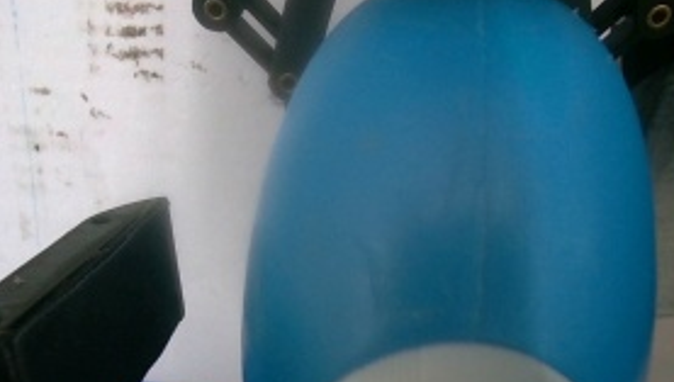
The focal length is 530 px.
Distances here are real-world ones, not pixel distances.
Distance, the point at (482, 191) to the point at (329, 227)?
2.4 cm
Distance, the point at (32, 147) to the point at (667, 86)?
46.1 cm
Distance, the point at (495, 169) to the point at (487, 193)?
0.4 cm
Distance of the point at (487, 193) from the lens?
7.6 cm
Compute the depth of the point at (83, 120) in camera coordinates.
29.6 cm
What depth does the camera see the point at (482, 191) at?
7.6 cm
Depth order question: does the point at (667, 86) come after the point at (329, 227) going away from the camera? Reply YES or NO.
YES
If I'm looking through this camera, how far away is the point at (495, 169)?
7.7 cm
